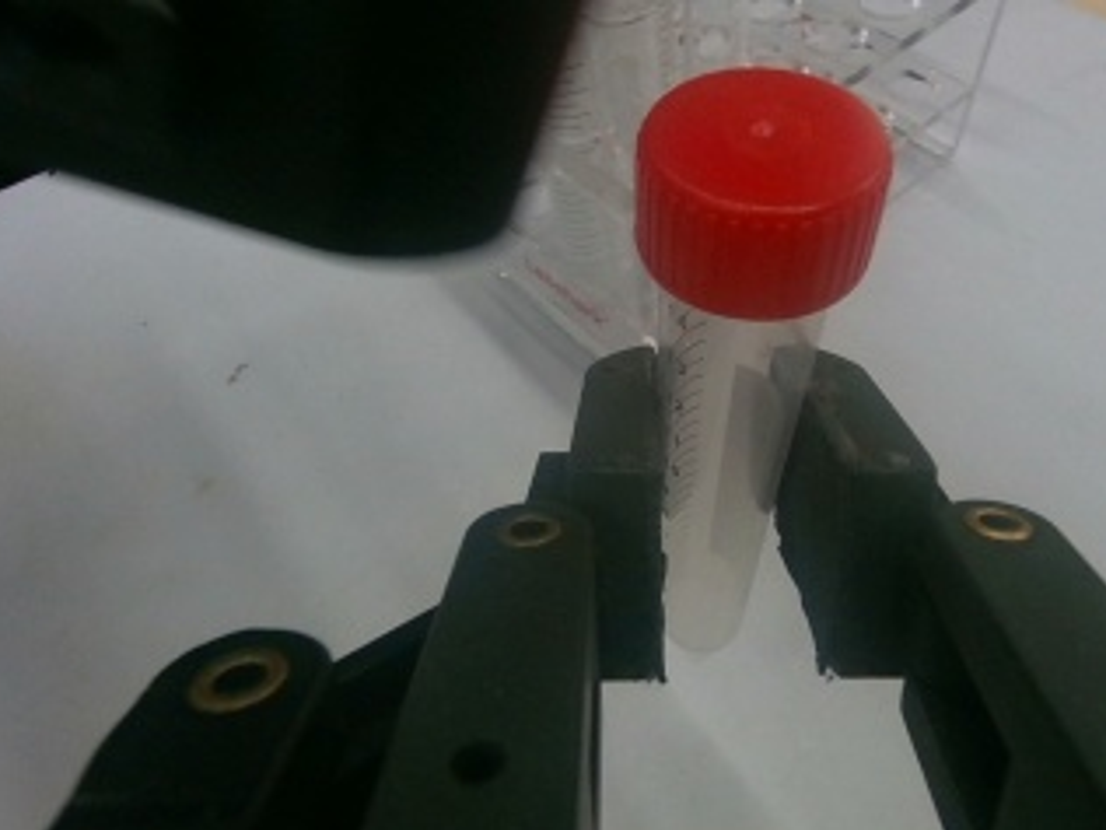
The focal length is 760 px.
**Give me the depth of the red cap at (764, 148).
[A] 5.9 centimeters
[B] 21.5 centimeters
[C] 11.2 centimeters
[D] 3.1 centimeters**
A

**Does the red cap at (764, 148) have a width larger than 3 centimeters?
[A] No
[B] Yes**
A

